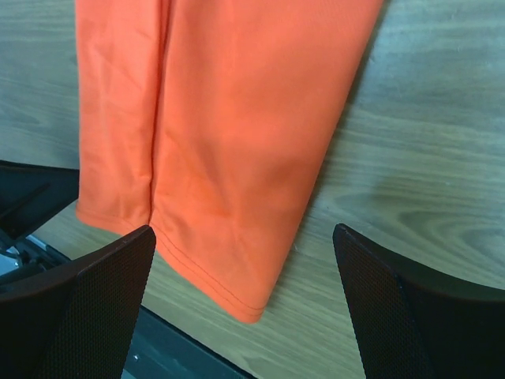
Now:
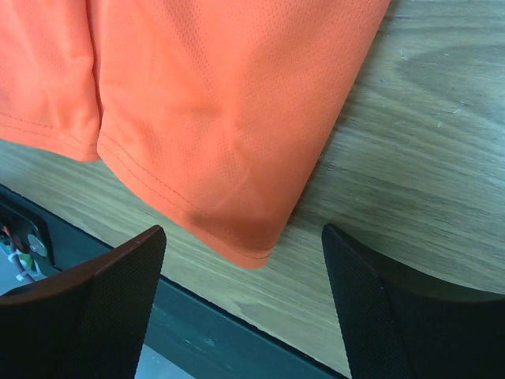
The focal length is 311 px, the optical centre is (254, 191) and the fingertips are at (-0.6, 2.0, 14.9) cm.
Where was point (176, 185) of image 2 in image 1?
[199, 261]
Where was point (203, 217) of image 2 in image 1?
[216, 284]
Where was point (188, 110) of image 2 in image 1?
[210, 213]
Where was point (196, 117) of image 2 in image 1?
[214, 217]
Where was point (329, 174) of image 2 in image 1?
[304, 261]
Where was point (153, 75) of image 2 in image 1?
[189, 191]
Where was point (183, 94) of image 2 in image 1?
[207, 203]
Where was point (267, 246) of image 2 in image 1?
[261, 305]
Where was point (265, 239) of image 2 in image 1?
[258, 299]
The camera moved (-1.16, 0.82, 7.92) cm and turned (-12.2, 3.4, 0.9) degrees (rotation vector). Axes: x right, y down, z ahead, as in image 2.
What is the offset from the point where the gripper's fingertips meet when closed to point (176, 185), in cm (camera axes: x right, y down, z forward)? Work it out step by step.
Same point in image 1: (199, 261)
Lens distortion: too large to triangulate
Estimated depth ≈ 16.0 cm
Right of the camera = (x − centre x) × depth / focal length = (176 − 254) × 16.0 / 311 = -4.0 cm
Down from the camera = (y − centre y) × depth / focal length = (185 − 191) × 16.0 / 311 = -0.3 cm
Offset = (right, down, depth) − fingertips = (-4.0, -0.3, 16.0) − (-0.6, 2.0, 14.9) = (-3.4, -2.3, 1.1) cm
Would closing now pinch that exact spot? no
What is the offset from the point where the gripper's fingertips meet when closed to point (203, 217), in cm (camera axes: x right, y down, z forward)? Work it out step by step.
Same point in image 1: (216, 284)
Lens distortion: small
Corrected for the turn = (216, 284) rotated by (12.2, -3.4, -0.9) degrees = (200, 216)
Disparity in x = 200 − 203 = -3 px, too small to triangulate
Estimated depth ≈ 15.6 cm
Right of the camera = (x − centre x) × depth / focal length = (203 − 254) × 15.6 / 311 = -2.6 cm
Down from the camera = (y − centre y) × depth / focal length = (217 − 191) × 15.6 / 311 = 1.3 cm
Offset = (right, down, depth) − fingertips = (-2.6, 1.3, 15.6) − (-0.6, 2.0, 14.9) = (-2.0, -0.7, 0.7) cm
Would closing now pinch that exact spot? maybe
